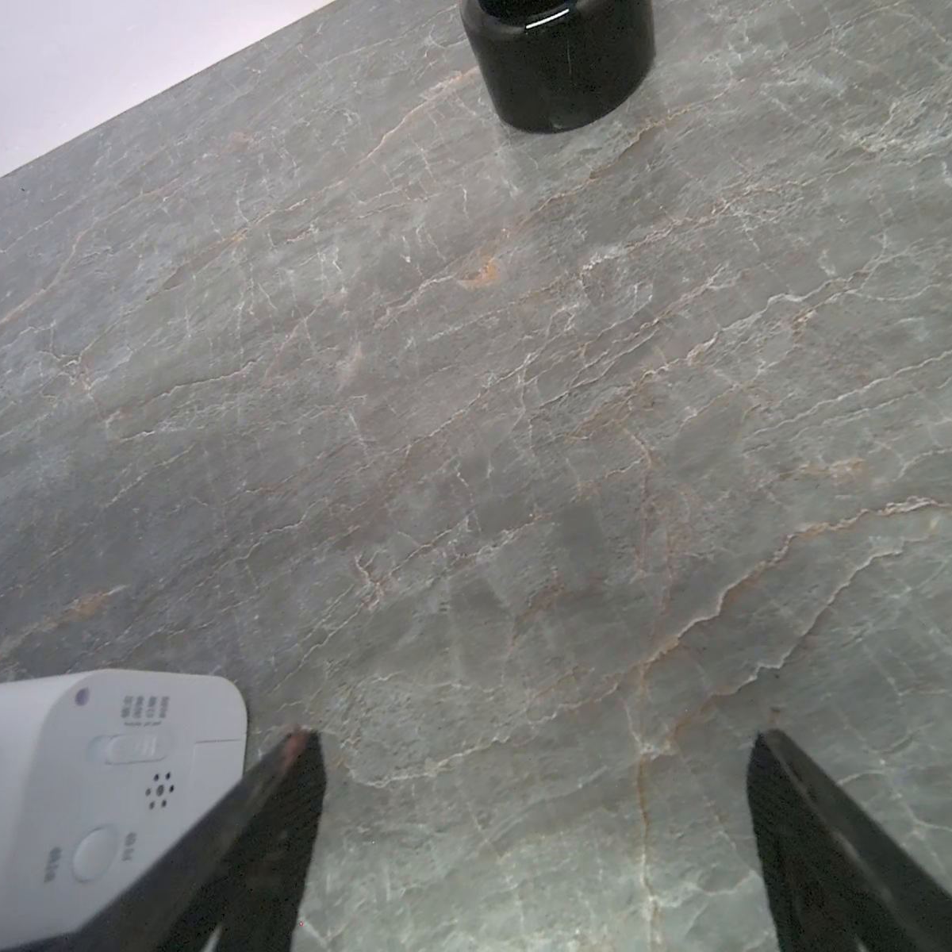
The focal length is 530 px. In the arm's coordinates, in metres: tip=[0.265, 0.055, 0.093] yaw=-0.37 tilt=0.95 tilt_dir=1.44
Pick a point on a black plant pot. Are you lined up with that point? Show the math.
Black plant pot: at (565, 54)
Where the gripper would land, going straight down: (615, 755)
Offset right in the picture ≈ 0.001 m
Offset up in the picture ≈ 0.266 m
Picture right, in the arm's axes = (cos(yaw), sin(yaw)) = (cos(-0.37), sin(-0.37)) = (0.932, -0.362)
Picture up, in the arm's axes = (-sin(yaw), cos(yaw)) = (0.362, 0.932)
Move = offset right · picture right + offset up · picture up = 0.001 · (0.932, -0.362) + 0.266 · (0.362, 0.932) = (0.097, 0.248) m
Target = tip + move = (0.265, 0.055) + (0.097, 0.248) = (0.362, 0.303) m
Length of the move = √(0.097² + 0.248²) = 0.266 m
Lined up (within 0.02 m)? 0.266 ≥ 0.02, so no
